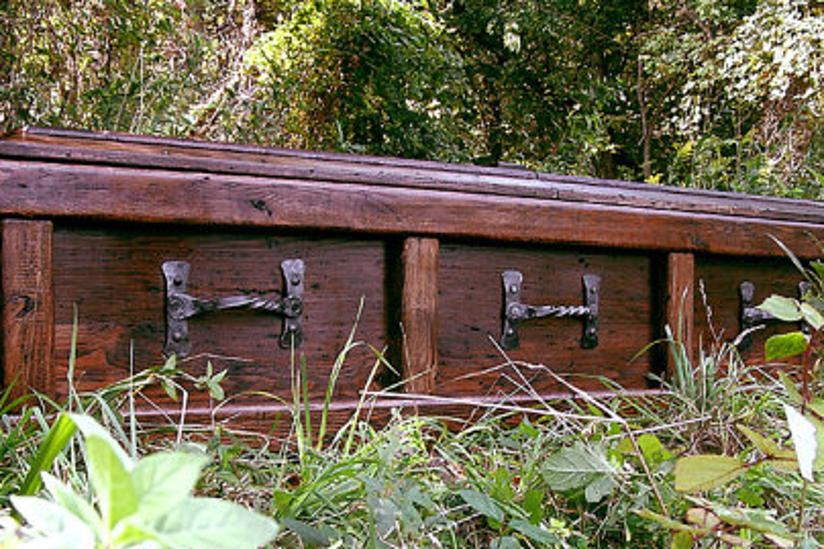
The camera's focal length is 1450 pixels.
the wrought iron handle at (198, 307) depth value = 2.51 m.
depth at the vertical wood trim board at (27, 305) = 2.34 m.
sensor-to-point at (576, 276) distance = 2.99 m.
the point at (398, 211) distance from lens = 2.70 m.
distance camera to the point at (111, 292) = 2.46 m.
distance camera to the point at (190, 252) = 2.53 m.
